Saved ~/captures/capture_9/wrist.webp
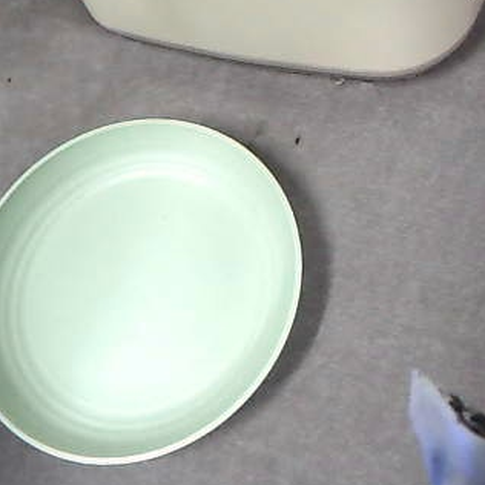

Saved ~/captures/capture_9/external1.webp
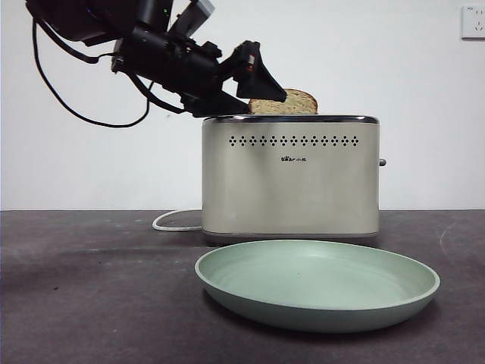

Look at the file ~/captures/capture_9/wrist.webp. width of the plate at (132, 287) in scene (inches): 7.7
